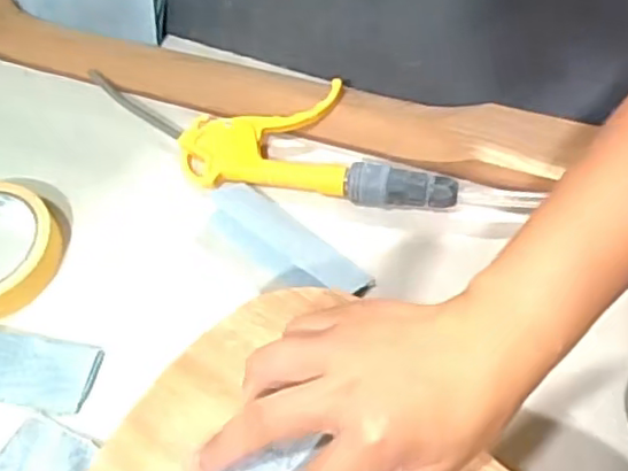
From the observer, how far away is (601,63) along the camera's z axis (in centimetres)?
48.1

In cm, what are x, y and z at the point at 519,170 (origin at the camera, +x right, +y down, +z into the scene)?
(14.0, -4.4, 49.1)

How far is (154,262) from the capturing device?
491 mm

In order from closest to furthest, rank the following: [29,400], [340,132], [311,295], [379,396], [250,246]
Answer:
[379,396] → [311,295] → [29,400] → [250,246] → [340,132]

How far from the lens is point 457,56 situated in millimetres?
519

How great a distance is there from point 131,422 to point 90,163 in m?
0.245

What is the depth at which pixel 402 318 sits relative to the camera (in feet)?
1.039

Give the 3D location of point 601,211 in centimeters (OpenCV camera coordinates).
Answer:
(12.3, -1.0, 30.6)

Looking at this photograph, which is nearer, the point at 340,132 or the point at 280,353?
the point at 280,353

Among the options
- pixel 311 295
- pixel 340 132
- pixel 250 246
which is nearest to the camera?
pixel 311 295

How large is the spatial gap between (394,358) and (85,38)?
16.37 inches

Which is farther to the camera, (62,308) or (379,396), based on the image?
(62,308)

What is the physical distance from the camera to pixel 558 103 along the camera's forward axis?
509 millimetres

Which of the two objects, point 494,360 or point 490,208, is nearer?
point 494,360

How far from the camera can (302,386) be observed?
0.306 m

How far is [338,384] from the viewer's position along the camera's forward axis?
0.299 meters

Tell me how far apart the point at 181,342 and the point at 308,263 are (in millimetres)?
93

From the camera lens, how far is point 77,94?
1.887ft

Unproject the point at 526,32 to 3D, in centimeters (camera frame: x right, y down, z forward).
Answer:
(14.4, -13.8, 48.8)

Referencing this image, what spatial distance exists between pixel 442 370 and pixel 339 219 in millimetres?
219

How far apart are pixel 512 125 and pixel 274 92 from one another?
0.583 feet

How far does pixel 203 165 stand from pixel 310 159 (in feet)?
0.258

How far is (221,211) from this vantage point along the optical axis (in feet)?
1.649
